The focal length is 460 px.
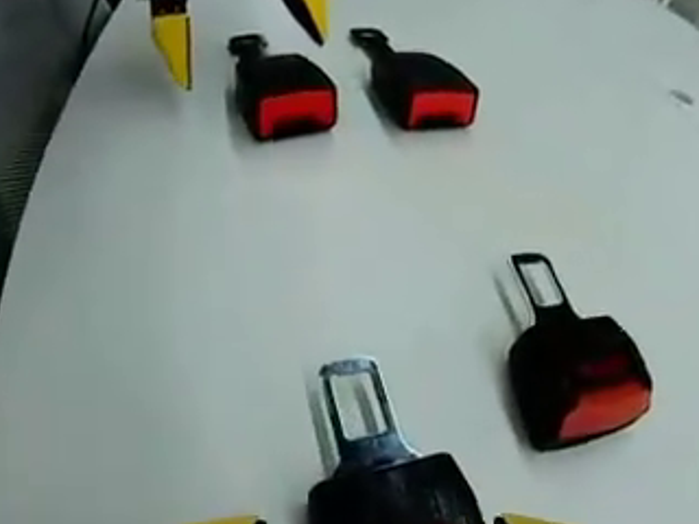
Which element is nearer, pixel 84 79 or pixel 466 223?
pixel 466 223

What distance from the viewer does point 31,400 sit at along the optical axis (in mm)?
145

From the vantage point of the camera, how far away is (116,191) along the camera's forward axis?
0.740 ft

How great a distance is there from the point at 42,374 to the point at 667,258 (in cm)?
33.7

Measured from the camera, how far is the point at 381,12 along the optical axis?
1.386 ft

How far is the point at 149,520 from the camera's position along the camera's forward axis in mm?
123

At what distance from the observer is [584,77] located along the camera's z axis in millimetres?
387

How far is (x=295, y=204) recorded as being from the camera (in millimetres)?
229

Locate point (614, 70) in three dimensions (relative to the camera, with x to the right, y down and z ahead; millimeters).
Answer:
(283, -219, 415)

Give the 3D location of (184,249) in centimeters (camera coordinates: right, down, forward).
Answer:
(-7.5, -0.7, 20.2)

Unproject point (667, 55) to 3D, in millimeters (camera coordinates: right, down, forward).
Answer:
(438, -312, 494)

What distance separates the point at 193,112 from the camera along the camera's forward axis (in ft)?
0.919

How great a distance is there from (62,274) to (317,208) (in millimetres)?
128

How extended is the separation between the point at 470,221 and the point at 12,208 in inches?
10.55

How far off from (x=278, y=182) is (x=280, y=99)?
46 mm

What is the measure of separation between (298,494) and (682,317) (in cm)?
22.2

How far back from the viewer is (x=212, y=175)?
0.238m

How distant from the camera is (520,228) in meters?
0.236

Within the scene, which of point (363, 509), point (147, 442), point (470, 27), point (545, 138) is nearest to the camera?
point (363, 509)

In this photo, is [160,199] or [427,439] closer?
[427,439]

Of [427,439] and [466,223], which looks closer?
[427,439]

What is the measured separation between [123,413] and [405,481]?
0.341 ft

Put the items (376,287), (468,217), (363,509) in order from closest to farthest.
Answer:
1. (363,509)
2. (376,287)
3. (468,217)
